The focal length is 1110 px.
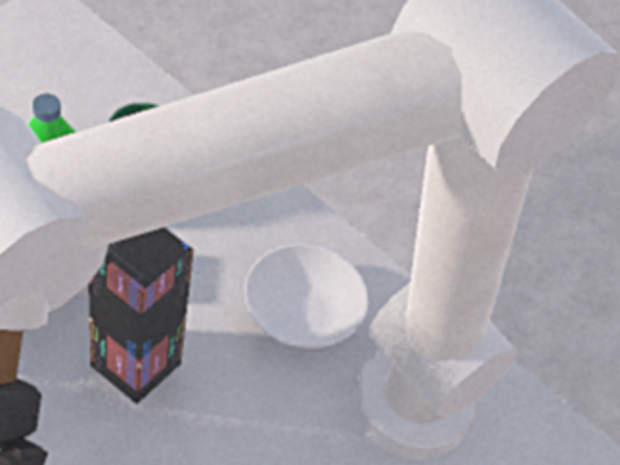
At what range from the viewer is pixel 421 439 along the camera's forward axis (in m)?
1.17

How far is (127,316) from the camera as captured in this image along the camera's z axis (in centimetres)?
106.4

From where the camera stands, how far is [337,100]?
0.72 metres

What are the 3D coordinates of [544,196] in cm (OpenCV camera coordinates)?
(53.1, -7.9, 260.5)

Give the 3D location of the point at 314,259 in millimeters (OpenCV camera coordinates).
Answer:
(5, 31, 1303)

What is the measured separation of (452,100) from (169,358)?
1.841 feet

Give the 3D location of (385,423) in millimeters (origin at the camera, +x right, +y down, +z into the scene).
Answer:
(81, 203, 1176)

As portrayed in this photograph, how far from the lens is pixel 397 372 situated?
1.15 meters

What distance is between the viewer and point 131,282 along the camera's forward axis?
1.02 metres

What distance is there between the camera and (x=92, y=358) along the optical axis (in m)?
1.18

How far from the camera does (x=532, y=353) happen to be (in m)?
2.33

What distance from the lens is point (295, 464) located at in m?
1.17

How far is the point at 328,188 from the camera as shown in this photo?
8.276ft
